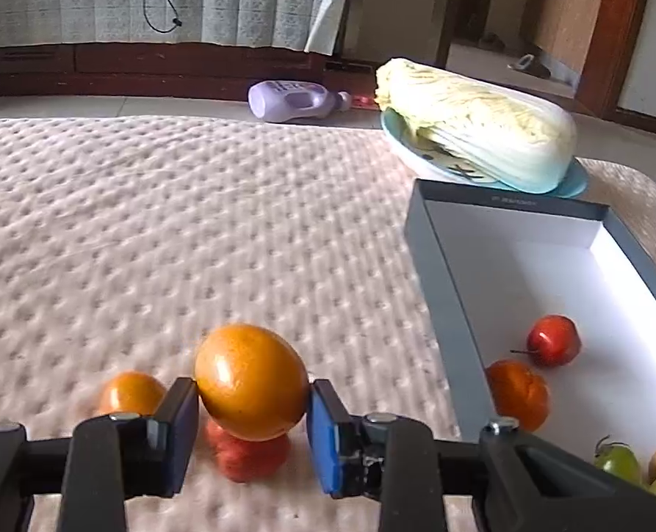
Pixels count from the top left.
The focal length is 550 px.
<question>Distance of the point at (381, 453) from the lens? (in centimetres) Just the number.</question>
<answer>10.6</answer>
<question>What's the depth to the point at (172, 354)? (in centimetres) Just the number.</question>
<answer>27.5</answer>
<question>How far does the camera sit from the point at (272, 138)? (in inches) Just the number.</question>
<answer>19.2</answer>
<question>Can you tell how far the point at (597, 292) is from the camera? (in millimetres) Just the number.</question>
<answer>378</answer>
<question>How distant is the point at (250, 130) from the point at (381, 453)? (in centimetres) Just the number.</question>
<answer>43.7</answer>
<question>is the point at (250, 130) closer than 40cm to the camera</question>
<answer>No.</answer>
